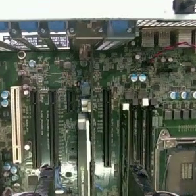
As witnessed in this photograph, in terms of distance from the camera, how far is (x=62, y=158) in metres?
0.300

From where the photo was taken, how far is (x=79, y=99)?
0.296 metres

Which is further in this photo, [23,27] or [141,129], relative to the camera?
[141,129]

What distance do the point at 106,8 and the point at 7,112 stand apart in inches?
7.49

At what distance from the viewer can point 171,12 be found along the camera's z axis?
0.147 m

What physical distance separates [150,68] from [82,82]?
8.0 centimetres

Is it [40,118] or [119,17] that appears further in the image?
[40,118]

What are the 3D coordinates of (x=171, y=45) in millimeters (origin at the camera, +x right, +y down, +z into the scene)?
(80, -58, 287)

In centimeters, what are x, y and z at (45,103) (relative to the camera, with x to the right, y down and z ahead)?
(-6.1, 0.6, 29.3)

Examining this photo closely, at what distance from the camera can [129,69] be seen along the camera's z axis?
0.981 ft

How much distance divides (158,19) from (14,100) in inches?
7.31

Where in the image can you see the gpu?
(83,158)

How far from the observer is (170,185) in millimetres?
315

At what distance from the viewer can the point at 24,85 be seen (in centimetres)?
27.8

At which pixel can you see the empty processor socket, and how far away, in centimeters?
(189, 161), 31.4 centimeters

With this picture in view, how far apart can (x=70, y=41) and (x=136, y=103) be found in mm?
107

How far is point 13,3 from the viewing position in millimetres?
138

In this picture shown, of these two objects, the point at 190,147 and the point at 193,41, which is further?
the point at 190,147

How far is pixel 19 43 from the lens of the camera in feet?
0.744
